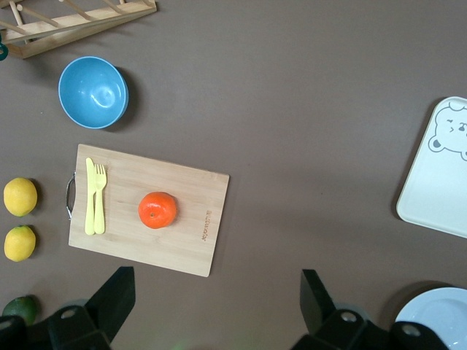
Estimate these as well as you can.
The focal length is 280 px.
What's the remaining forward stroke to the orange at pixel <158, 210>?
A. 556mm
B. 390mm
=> B
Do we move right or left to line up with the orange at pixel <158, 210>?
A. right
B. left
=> B
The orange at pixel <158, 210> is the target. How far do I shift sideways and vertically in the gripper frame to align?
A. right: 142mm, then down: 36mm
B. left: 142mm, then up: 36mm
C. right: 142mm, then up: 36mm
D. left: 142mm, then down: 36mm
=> D
